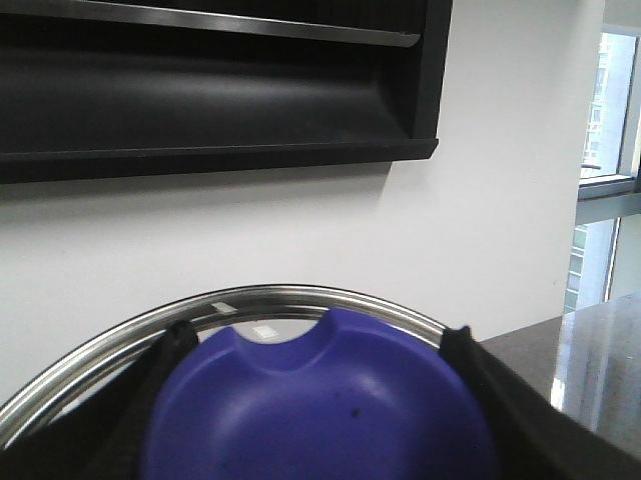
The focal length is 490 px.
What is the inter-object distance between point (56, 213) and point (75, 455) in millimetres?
420

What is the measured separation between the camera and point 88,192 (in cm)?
44.2

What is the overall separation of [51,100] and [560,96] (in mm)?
651

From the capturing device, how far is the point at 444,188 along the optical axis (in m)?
0.656

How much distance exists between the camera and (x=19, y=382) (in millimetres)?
450

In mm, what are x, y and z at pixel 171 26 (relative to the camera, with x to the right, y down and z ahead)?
(-116, -151, 387)

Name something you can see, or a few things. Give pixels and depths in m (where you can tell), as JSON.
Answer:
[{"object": "steel-rimmed glass lid", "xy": [300, 296]}, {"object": "black wall shelf", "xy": [199, 90], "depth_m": 0.429}]

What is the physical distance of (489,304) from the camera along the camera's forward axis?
0.753 meters

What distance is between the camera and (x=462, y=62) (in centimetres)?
61.2

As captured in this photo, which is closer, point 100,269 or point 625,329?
point 100,269

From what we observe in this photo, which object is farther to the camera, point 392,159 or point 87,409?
point 392,159

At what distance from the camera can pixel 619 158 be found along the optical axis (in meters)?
1.521

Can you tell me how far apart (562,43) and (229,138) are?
20.15 inches

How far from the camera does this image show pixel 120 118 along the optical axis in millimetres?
397

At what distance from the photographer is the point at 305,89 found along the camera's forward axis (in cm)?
48.1

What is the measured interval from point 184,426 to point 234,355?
0.014 meters

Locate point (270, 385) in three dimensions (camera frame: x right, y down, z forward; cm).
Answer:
(-0.9, 3.0, 8.9)
